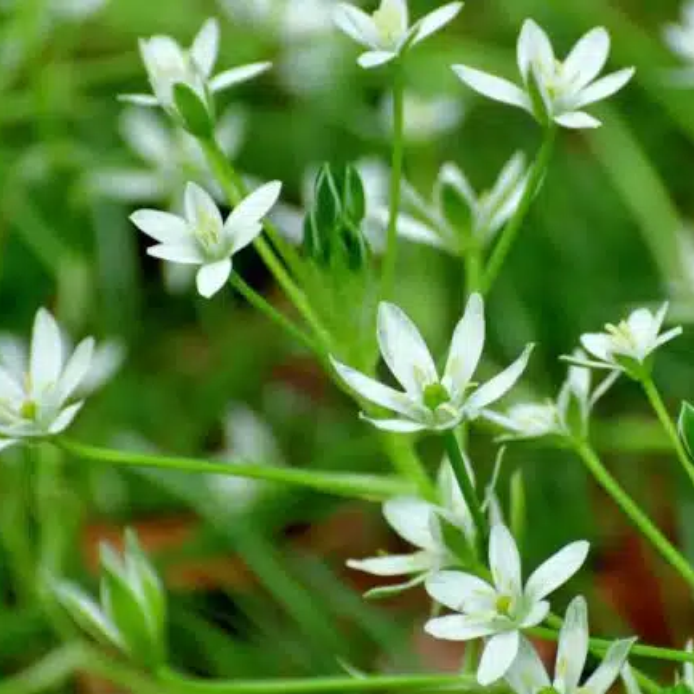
larger object (the green stem at pixel (254,472) vs the white petal at pixel (465,347))	The green stem
the green stem at pixel (254,472) real width	0.1 inches
the white petal at pixel (465,347) breadth	0.2 inches
